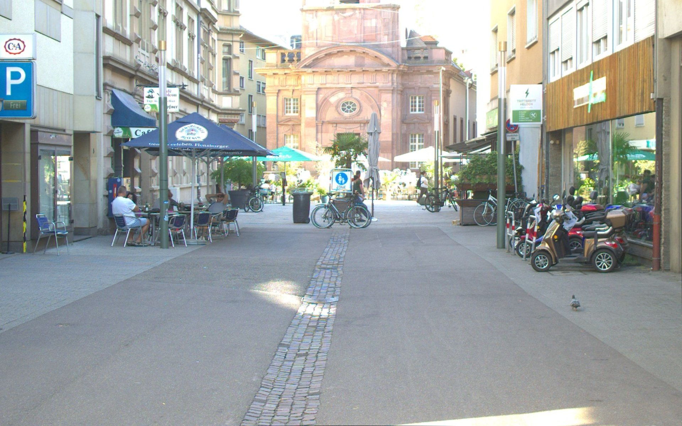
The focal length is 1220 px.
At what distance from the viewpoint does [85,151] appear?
97.8 ft

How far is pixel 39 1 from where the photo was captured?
24125 mm

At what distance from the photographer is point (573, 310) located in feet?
48.3

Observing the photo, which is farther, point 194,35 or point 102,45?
point 194,35

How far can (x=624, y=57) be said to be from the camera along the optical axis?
74.4ft

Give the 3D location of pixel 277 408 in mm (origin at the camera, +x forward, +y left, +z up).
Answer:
(8583, 431, -1398)

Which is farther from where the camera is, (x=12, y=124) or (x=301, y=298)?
(x=12, y=124)

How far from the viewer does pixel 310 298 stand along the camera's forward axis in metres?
17.0

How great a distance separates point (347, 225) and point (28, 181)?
15.6 m

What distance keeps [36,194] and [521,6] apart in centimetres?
2035

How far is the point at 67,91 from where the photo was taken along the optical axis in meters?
26.4

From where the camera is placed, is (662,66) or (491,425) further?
(662,66)

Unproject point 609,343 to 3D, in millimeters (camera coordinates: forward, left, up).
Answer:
(11755, -2617, -1294)

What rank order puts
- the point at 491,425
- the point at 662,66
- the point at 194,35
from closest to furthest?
the point at 491,425 < the point at 662,66 < the point at 194,35

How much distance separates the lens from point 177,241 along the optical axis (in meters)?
26.5

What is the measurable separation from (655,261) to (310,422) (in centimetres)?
1374

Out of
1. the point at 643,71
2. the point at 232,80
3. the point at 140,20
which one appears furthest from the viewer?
the point at 232,80

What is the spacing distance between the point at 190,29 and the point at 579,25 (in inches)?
785

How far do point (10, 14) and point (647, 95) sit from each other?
11416 millimetres

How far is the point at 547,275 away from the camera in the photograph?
19.6 m

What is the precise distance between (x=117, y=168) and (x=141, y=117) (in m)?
1.61

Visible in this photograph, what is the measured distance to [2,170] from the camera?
23.9 m

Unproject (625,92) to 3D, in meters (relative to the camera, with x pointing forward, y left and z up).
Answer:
(22.67, -5.34, 2.14)
